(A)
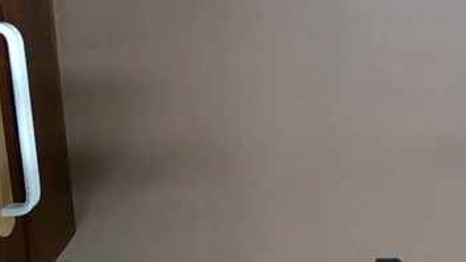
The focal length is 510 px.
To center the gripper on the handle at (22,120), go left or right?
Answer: Left.
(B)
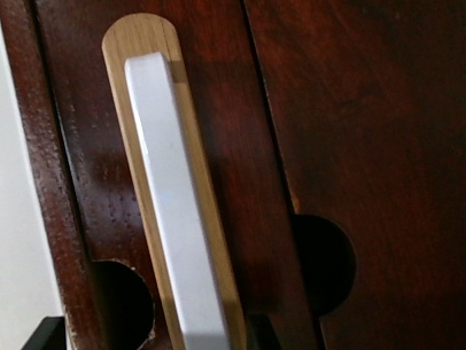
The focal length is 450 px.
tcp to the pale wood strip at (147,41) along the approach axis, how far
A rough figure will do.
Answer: 1 inch.
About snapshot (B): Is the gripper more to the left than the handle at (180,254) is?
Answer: Yes.
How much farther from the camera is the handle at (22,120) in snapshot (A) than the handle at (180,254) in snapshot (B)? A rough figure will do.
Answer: 11 inches.
